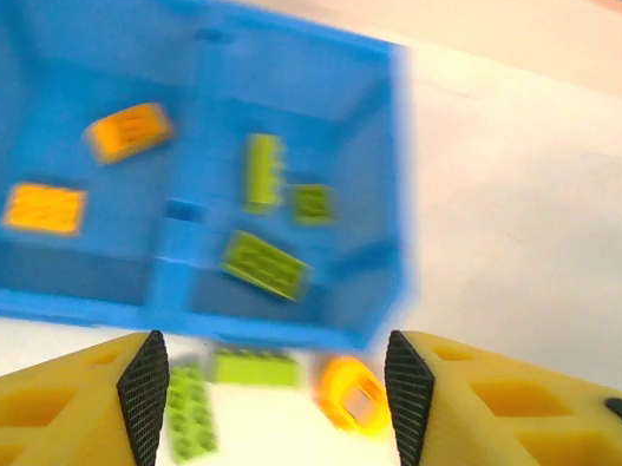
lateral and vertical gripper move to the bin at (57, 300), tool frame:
13.8 cm left, 12.5 cm down.
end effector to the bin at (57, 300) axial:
16.4 cm.
